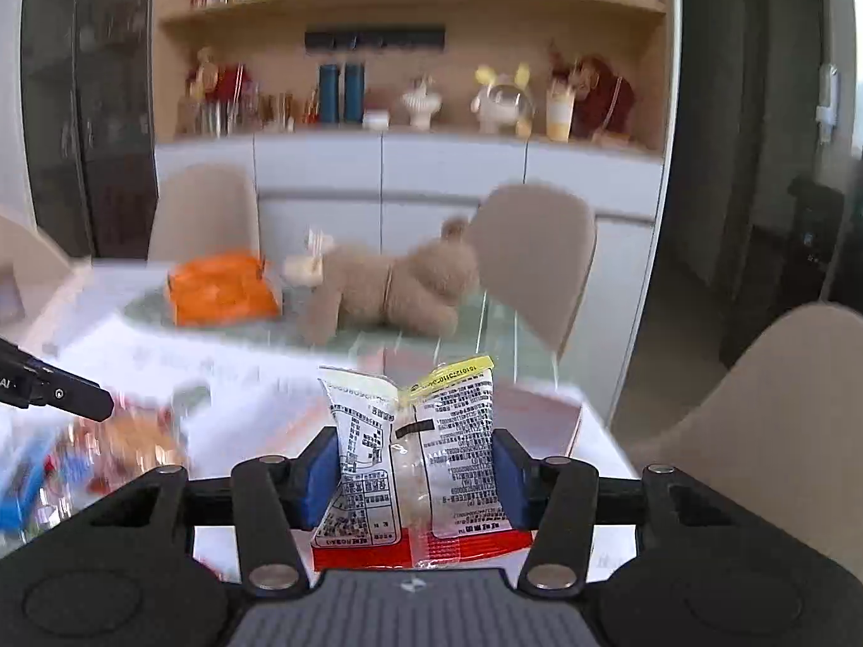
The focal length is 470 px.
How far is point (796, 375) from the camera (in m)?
0.507
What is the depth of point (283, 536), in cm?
6.6
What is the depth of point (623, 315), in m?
1.417
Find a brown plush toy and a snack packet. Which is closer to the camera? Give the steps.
Brown plush toy: at (416, 292), depth ≈ 57.7 cm
Snack packet: at (416, 501), depth ≈ 12.6 cm
Compare the depths: 12.6 < 57.7
Closer to the camera: snack packet
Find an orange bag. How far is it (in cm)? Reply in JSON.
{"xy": [219, 290], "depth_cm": 60.9}
